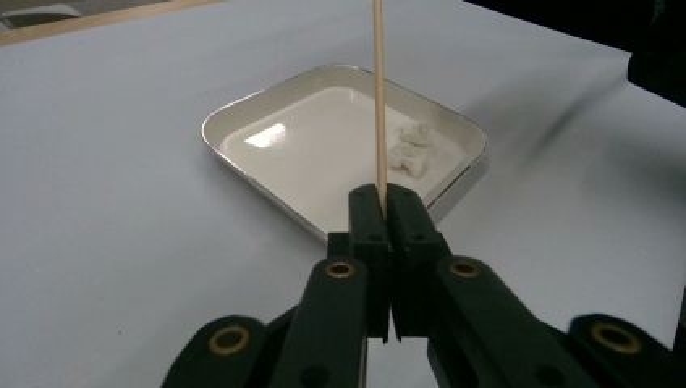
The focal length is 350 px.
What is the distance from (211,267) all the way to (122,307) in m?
0.040

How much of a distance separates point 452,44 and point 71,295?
1.333 ft

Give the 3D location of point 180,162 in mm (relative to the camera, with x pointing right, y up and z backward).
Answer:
(-104, 20, -225)

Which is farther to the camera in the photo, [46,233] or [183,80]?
[183,80]

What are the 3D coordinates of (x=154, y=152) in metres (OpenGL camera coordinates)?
(-0.123, 0.027, -0.228)

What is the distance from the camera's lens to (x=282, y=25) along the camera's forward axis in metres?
0.396

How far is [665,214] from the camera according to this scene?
22.6cm

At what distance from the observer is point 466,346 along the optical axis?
5.6 cm

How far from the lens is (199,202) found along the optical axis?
0.202 meters

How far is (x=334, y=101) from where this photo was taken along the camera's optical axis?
0.286m

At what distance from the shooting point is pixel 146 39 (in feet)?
1.121

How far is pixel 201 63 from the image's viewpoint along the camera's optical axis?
31.7 cm

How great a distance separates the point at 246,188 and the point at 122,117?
0.397ft

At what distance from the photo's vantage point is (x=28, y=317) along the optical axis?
149 mm

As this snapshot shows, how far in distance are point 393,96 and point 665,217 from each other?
200 millimetres

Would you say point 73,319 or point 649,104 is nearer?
point 73,319

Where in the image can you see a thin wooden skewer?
(377, 97)
